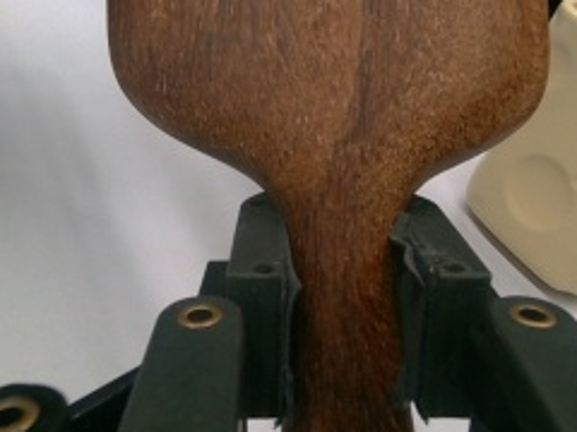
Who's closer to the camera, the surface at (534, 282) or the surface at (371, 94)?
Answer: The surface at (371, 94)
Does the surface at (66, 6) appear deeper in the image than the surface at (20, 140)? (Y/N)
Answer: Y
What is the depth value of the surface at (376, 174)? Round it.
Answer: 9 centimetres
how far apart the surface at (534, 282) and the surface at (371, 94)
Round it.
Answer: 19 centimetres
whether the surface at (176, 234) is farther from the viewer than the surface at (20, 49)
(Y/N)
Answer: N
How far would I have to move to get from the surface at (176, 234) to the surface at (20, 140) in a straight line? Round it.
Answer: 10 centimetres
